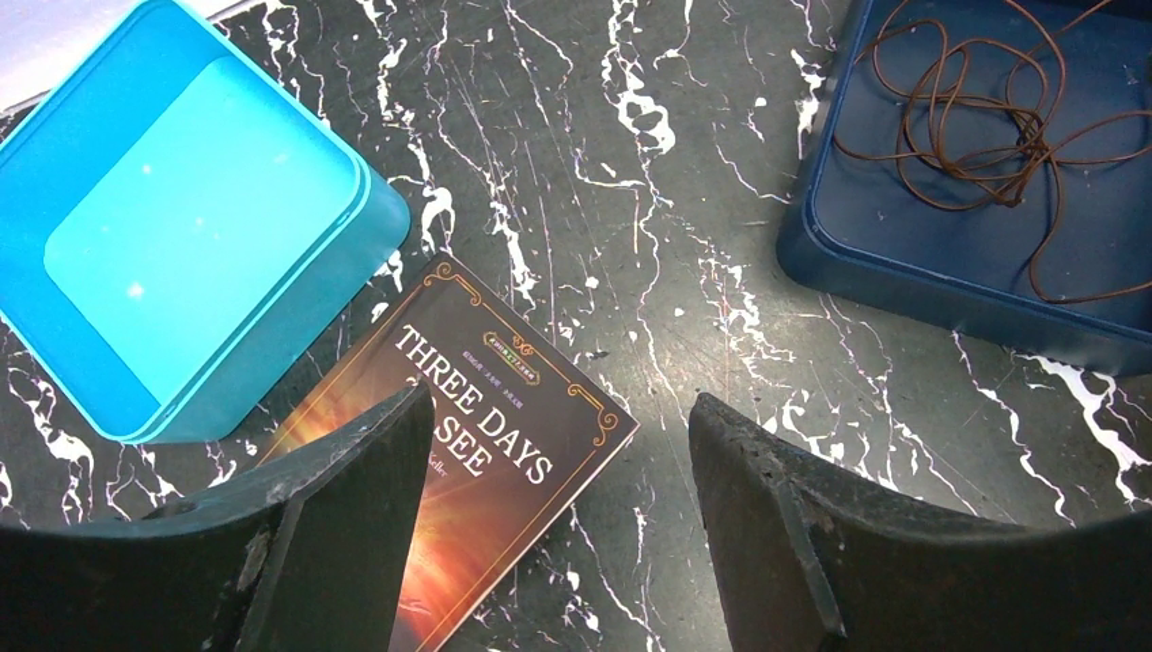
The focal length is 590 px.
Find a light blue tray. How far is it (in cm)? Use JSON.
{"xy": [205, 223], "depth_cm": 35.4}
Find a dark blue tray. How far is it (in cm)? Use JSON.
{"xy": [901, 268], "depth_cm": 24.5}
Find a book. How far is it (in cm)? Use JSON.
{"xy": [530, 433], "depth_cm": 29.5}
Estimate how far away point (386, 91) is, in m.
0.354
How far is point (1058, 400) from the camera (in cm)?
27.8
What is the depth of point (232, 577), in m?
0.062
